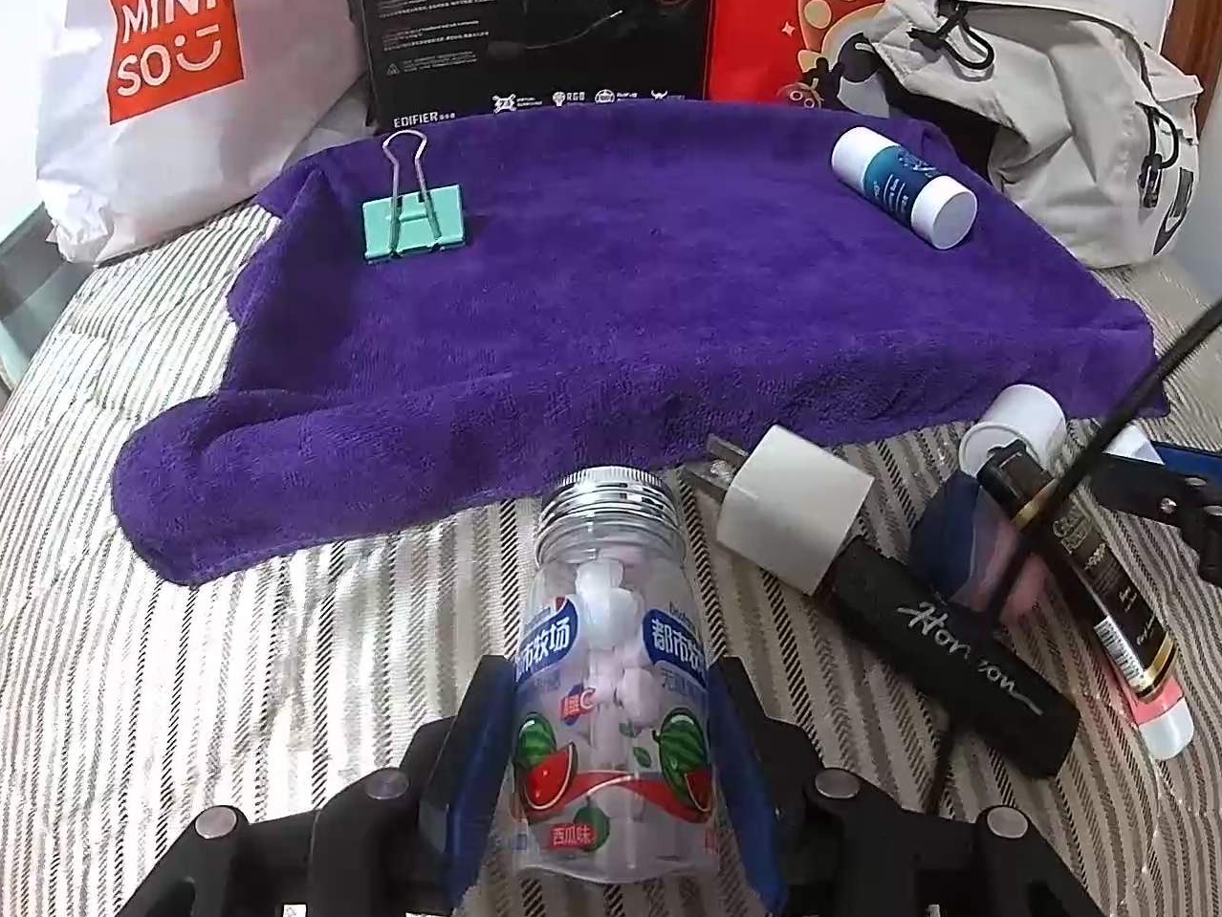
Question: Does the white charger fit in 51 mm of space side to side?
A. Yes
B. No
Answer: A

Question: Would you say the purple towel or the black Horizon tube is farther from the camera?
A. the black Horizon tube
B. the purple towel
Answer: B

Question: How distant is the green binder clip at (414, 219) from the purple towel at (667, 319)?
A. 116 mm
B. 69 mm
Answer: A

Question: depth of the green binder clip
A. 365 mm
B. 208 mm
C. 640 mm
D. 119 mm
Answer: B

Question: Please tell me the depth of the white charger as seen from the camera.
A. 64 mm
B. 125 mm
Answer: B

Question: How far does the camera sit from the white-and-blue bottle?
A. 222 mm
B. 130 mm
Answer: A

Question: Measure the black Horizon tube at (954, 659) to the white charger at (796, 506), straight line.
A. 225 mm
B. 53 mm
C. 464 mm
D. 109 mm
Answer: B

